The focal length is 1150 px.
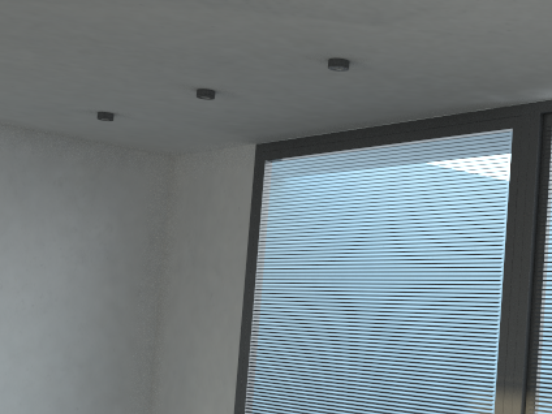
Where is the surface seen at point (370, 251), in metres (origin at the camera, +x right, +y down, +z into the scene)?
(0.45, 0.21, 5.46)

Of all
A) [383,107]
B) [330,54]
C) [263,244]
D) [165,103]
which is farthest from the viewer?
[263,244]

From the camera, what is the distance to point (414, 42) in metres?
3.98

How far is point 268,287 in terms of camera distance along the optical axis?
6059 millimetres

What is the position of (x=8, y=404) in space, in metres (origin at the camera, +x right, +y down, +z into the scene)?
(-1.45, 1.08, 6.41)

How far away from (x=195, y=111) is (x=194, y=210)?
1.30 metres

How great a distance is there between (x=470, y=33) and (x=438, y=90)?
0.87 m

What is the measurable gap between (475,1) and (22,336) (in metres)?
3.85

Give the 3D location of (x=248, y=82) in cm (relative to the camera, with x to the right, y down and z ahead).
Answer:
(-11, -51, 485)

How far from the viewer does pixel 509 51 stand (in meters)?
3.98

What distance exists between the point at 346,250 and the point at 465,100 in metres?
1.12

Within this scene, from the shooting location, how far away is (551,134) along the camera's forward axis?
4643 millimetres

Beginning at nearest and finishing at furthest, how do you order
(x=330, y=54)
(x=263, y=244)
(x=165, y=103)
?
(x=330, y=54)
(x=165, y=103)
(x=263, y=244)

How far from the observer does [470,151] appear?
500cm

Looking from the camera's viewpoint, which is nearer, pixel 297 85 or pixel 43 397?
pixel 297 85

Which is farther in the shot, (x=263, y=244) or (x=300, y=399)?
(x=263, y=244)

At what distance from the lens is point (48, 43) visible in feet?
14.8

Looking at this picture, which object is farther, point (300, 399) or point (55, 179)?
point (55, 179)

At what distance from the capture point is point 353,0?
3579 mm

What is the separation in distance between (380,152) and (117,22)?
70.0 inches

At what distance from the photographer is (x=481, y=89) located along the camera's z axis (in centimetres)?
458

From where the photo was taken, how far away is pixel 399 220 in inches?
208

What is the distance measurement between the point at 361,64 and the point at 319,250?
158 cm
